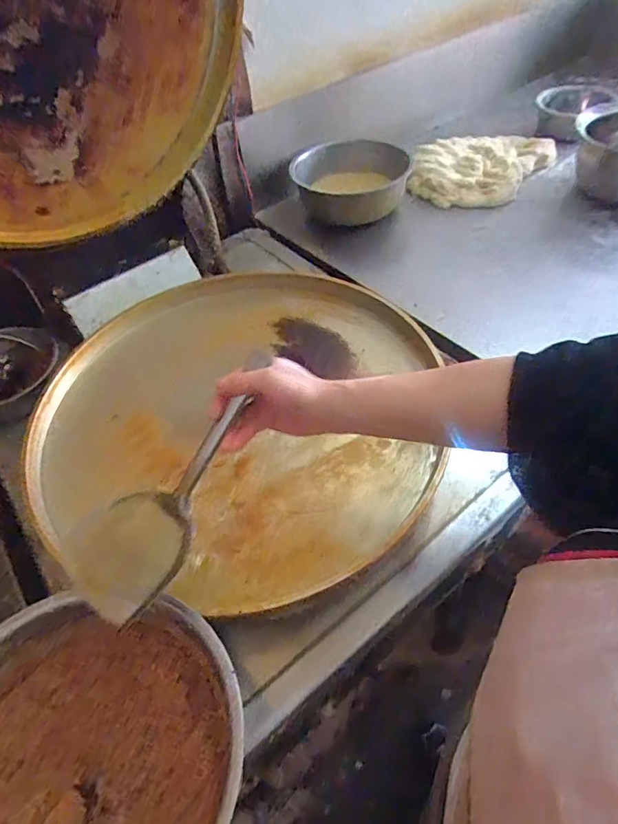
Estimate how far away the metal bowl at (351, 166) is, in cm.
102.3
